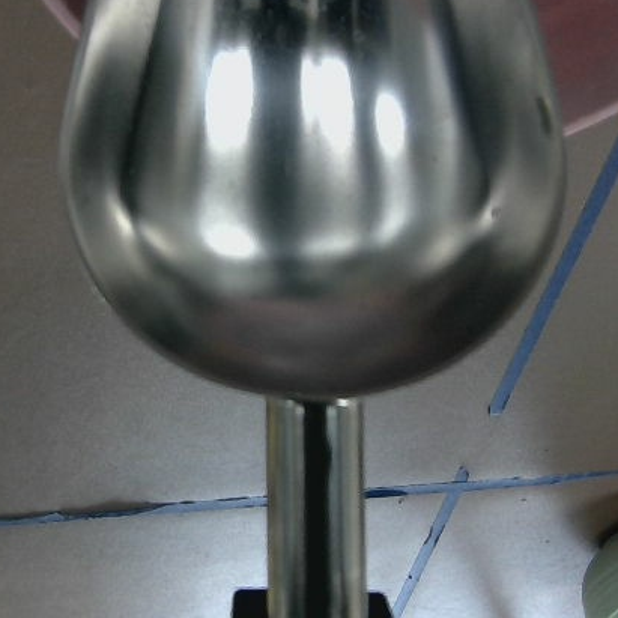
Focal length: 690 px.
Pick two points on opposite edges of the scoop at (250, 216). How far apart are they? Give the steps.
Actual size ~ 8.3 cm
Endpoints: (71, 216), (557, 216)
Apparent size = 557 - 71 = 486 px
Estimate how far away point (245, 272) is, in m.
0.105
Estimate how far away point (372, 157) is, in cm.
10.4
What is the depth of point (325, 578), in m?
0.114
